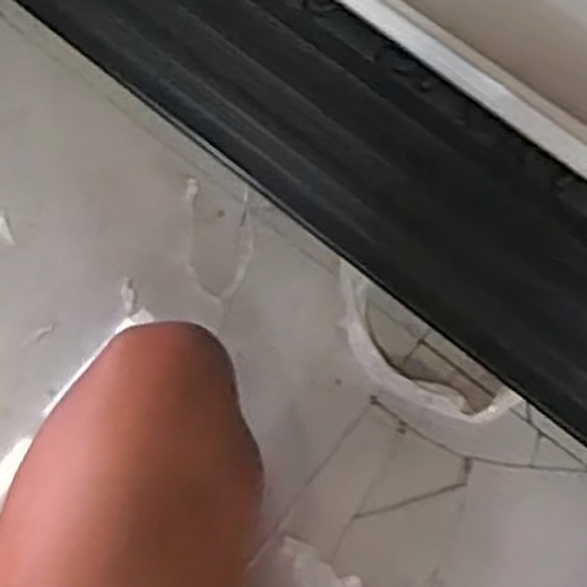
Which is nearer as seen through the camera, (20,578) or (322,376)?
(20,578)

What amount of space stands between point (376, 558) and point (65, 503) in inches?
14.77

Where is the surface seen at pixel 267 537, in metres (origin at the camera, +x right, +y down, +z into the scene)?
(-0.025, 0.220, 0.890)

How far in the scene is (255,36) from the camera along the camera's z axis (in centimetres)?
60.2

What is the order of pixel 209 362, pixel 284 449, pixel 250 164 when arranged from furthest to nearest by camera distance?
1. pixel 284 449
2. pixel 209 362
3. pixel 250 164

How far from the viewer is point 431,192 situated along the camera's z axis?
592mm

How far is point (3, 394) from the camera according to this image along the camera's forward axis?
2.973 feet

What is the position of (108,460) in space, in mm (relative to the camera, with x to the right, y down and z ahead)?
(-123, 111, 638)

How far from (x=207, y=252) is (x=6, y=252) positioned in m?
0.201

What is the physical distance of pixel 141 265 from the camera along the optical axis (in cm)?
94.0

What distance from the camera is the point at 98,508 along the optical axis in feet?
2.047

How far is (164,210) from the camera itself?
963mm

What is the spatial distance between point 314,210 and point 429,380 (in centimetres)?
38.0

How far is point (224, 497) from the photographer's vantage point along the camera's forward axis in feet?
2.134

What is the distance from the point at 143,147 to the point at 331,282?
9.37 inches

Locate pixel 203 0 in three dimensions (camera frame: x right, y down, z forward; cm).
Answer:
(-5.8, -18.8, 60.4)

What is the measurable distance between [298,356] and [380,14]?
1.624 feet

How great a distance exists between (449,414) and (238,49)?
1.516 feet

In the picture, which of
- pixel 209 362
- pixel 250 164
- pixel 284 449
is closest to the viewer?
pixel 250 164

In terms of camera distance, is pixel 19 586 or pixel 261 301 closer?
pixel 19 586

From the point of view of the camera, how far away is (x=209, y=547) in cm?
63.3

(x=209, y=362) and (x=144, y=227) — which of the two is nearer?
(x=209, y=362)

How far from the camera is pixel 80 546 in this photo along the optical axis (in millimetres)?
615
